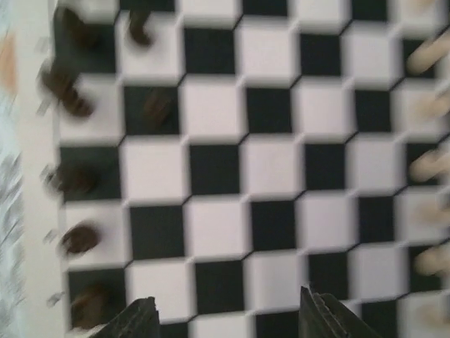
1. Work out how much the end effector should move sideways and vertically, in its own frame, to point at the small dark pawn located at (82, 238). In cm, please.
8.2 cm left, 3.3 cm down
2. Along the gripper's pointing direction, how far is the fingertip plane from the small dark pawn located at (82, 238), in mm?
about 86 mm
